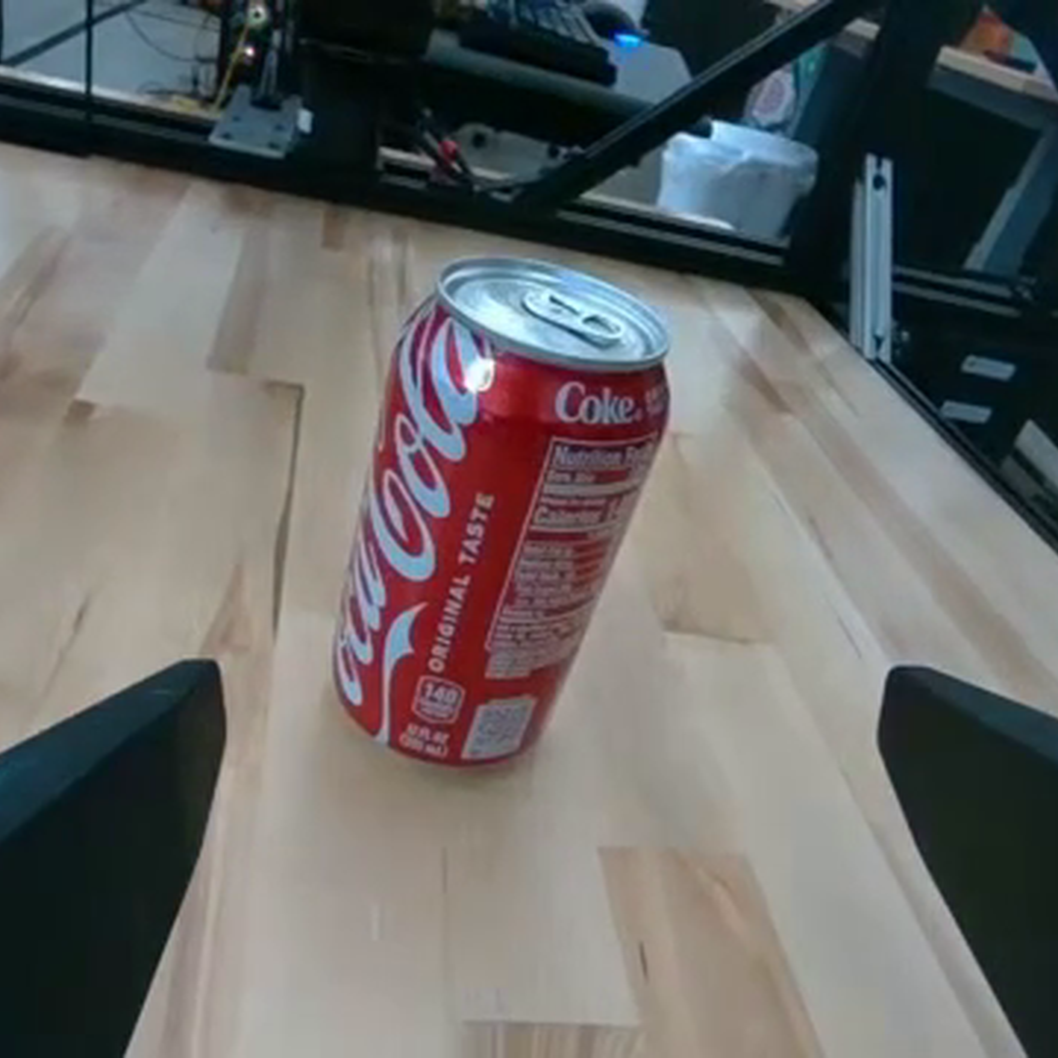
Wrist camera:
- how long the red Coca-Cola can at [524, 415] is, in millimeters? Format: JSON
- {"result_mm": 131}
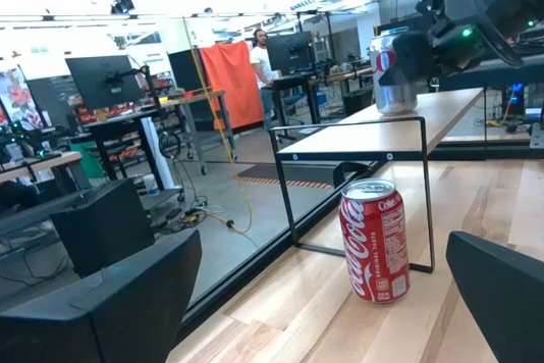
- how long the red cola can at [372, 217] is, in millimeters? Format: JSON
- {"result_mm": 126}
